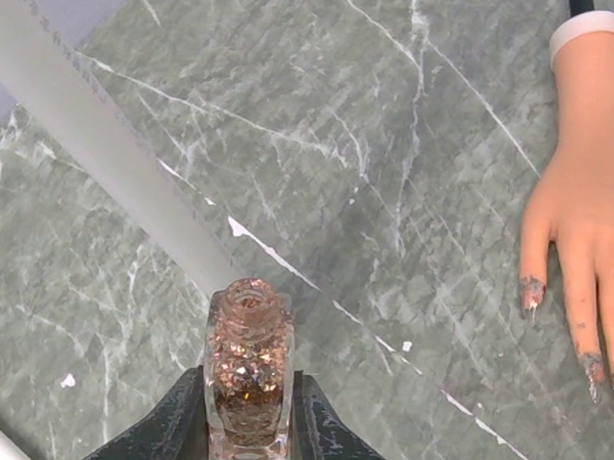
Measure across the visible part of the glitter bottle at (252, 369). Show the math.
Physical size ≈ 2.1 cm
Edges: (205, 368), (291, 370)
Size in the image = √((291 - 205)² + (370 - 368)²) = 86 px
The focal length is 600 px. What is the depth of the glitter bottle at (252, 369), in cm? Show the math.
Distance = focal length · physical size / size in the image = 600 · 2.1 / 86 = 14.7 cm
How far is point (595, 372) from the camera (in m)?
0.342
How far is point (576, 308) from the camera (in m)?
0.360
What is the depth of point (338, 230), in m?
0.447
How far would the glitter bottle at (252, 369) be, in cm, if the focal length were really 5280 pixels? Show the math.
Distance = focal length · physical size / size in the image = 5280 · 2.1 / 86 = 128.9 cm
